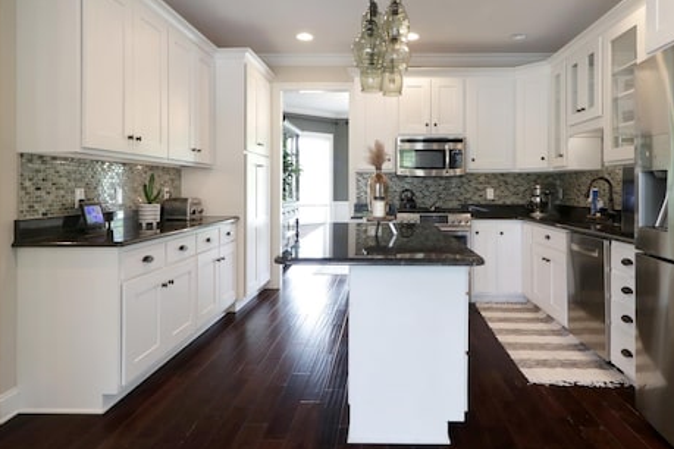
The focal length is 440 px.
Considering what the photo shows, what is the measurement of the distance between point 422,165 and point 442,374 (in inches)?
118

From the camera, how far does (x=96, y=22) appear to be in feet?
8.18

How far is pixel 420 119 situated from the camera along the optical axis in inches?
186

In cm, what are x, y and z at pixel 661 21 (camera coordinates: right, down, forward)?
(168, -105, 211)

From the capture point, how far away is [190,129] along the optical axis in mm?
3823

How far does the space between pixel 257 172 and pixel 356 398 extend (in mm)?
3168

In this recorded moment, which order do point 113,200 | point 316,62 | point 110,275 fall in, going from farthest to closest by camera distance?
point 316,62
point 113,200
point 110,275

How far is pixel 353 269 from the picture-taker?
2.03 metres

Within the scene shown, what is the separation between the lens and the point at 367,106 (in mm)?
4801

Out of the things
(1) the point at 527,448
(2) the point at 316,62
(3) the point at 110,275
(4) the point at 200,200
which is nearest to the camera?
(1) the point at 527,448

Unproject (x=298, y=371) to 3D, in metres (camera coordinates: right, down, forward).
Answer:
(-0.24, 0.96, 2.93)

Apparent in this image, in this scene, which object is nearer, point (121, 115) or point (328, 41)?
point (121, 115)

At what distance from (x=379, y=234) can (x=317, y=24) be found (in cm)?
244

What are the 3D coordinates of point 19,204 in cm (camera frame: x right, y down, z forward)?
(-171, -11, 247)

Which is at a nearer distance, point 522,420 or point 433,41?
point 522,420

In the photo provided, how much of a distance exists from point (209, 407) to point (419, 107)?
11.7 ft

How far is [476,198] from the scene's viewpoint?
5.03 m

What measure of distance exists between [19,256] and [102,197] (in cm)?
94

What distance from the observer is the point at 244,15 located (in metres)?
3.91

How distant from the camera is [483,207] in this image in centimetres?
500

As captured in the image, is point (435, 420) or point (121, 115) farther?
point (121, 115)

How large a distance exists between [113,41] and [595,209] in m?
4.04

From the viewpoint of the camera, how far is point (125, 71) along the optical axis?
280 cm
